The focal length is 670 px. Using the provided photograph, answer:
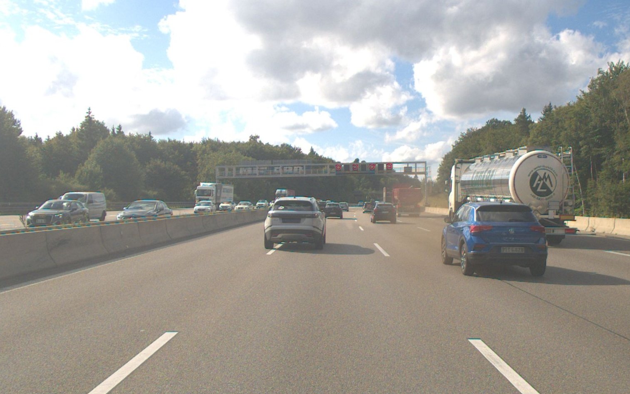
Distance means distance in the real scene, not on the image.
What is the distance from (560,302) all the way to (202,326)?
18.8 feet

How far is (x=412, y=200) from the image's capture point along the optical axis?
236ft

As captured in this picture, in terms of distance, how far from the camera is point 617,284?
1275 centimetres

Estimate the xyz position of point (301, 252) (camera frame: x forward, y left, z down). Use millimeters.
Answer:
(20138, 402, 1583)

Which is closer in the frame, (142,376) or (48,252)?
(142,376)

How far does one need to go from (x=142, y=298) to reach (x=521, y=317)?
579 cm

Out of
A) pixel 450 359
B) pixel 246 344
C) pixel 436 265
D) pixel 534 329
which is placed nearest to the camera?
pixel 450 359

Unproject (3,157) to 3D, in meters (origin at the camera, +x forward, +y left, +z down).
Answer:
(73.57, 33.13, -4.03)

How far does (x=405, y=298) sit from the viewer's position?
10.7 meters

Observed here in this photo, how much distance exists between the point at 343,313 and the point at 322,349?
2197 mm

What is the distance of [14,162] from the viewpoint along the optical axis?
248 ft

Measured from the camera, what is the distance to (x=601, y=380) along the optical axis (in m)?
5.78

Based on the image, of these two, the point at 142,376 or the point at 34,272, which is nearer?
the point at 142,376

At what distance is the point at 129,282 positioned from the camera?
42.0ft

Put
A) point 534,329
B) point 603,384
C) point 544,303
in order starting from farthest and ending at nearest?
point 544,303 > point 534,329 > point 603,384

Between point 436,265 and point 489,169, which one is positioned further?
point 489,169

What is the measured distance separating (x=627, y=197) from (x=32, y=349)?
7699cm

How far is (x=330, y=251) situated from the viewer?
68.3ft

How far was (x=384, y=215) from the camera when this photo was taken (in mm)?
48943

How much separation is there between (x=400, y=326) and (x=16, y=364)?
4.31m

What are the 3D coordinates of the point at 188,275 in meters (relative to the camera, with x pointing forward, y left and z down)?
(14.12, 2.63, 1.54)

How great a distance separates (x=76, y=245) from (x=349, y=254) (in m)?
7.44

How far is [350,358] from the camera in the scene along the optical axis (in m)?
6.60
